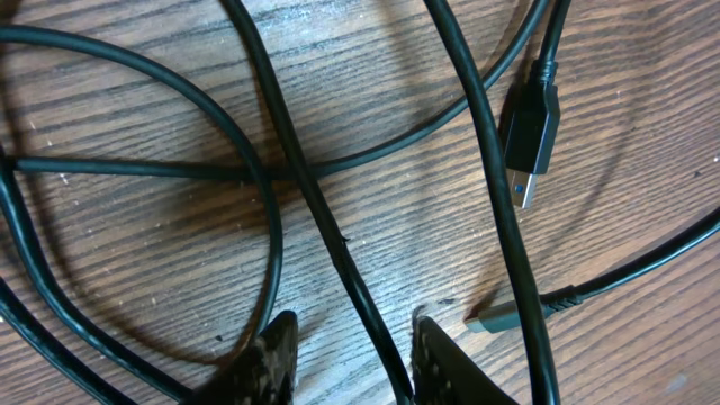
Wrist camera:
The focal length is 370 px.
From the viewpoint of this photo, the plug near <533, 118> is 4.8 inches away.
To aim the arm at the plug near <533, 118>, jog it 2.3 inches to the right and 1.7 inches up.
